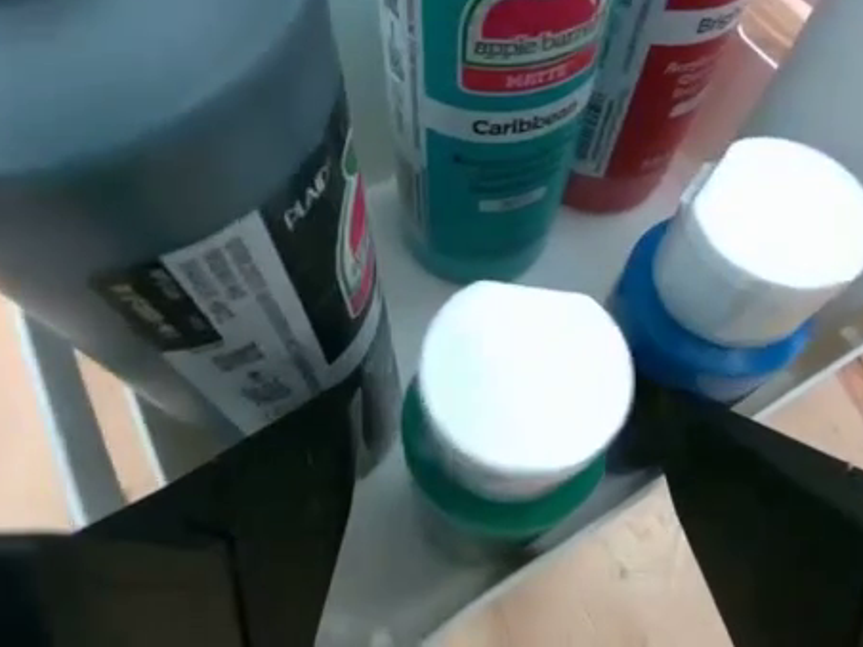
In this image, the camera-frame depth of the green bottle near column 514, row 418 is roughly 2.9 in.
